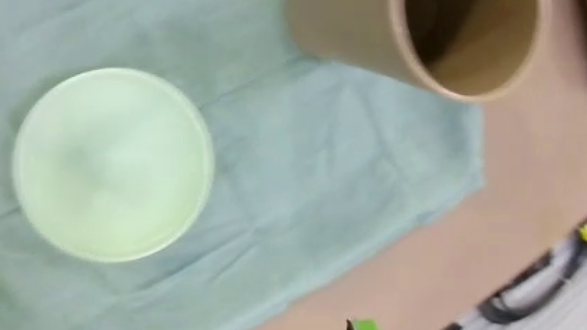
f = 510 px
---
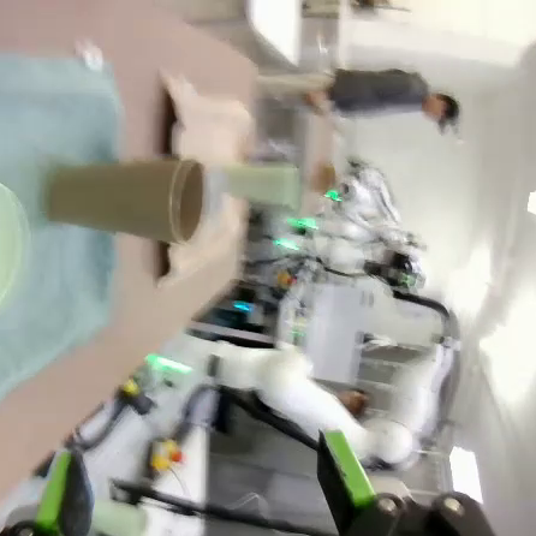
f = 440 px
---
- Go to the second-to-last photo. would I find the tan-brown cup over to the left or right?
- right
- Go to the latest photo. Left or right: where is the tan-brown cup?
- left
